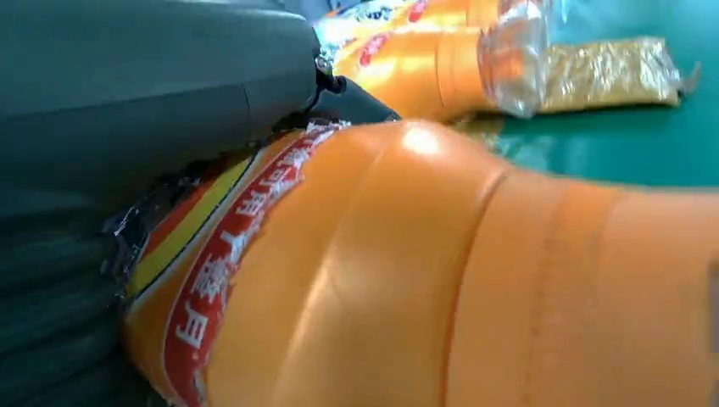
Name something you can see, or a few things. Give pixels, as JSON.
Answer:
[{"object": "orange bottle", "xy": [425, 271]}]

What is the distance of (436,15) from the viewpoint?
0.897ft
